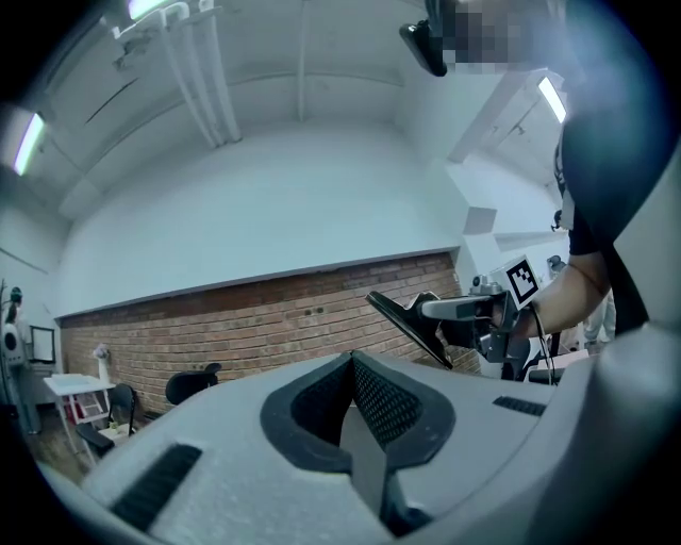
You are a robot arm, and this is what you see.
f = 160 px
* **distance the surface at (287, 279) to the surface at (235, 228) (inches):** 17
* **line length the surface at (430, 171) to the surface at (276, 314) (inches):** 60
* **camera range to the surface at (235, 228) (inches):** 33
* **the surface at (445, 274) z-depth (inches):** 42
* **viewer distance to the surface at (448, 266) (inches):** 43
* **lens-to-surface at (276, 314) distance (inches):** 34
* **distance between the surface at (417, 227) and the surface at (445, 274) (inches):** 16
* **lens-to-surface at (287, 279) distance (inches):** 36
